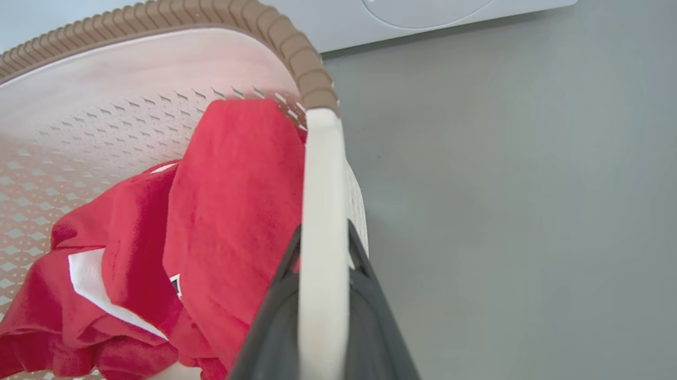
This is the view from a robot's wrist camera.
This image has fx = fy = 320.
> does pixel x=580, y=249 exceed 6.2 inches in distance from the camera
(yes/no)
yes
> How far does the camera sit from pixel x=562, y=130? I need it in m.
0.233 meters
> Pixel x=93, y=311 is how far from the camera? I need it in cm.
20.5 centimeters
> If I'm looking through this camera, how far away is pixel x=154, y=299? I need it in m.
0.194 meters
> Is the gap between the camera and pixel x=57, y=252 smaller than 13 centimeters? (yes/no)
no
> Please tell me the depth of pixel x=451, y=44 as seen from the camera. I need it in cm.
27.2 centimeters
